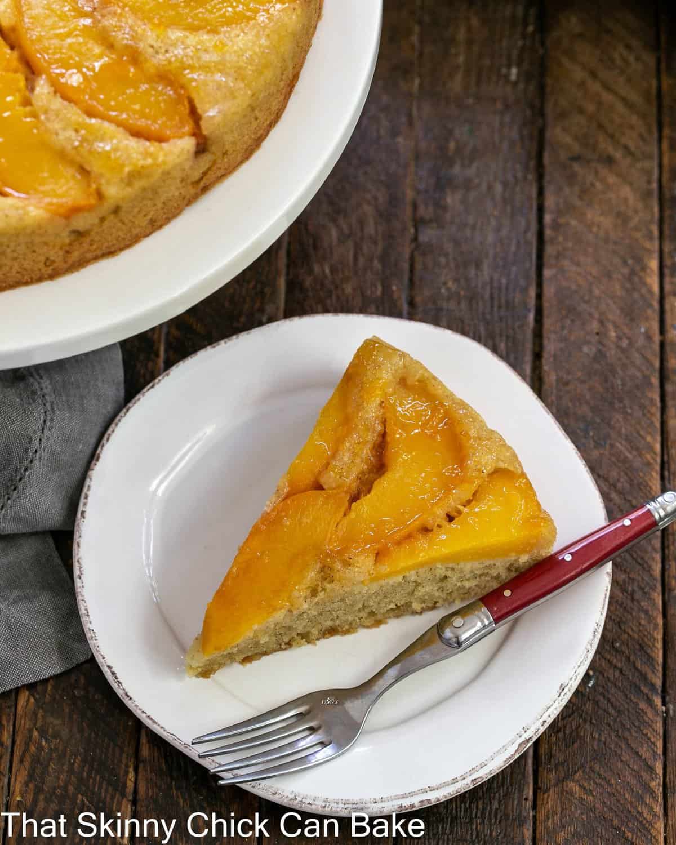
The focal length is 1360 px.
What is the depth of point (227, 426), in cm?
57.8
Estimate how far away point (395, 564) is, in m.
0.522
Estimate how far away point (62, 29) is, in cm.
43.8
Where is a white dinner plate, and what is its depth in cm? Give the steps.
Pixel: (214, 505)
Endpoints: (108, 437), (556, 711)
Size in the image = √((556 - 108)² + (711 - 437)²) = 525 px
True size ≈ 21.3 cm
Distance from the camera = focal length · true size / size in the image = 1360 · 21.3 / 525 = 55.2 cm
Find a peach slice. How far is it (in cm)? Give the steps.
Pixel: (476, 529)
Endpoints: (373, 573), (539, 503)
Size in the image = √((539 - 373)² + (573 - 503)²) = 180 px
True size ≈ 6.9 cm
Distance from the camera = focal length · true size / size in the image = 1360 · 6.9 / 180 = 52.1 cm
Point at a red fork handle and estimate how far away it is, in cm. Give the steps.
Pixel: (573, 563)
Endpoints: (488, 610), (674, 500)
Size in the image = √((674 - 488)² + (610 - 500)²) = 216 px
True size ≈ 8.4 cm
Distance from the camera = focal length · true size / size in the image = 1360 · 8.4 / 216 = 52.9 cm
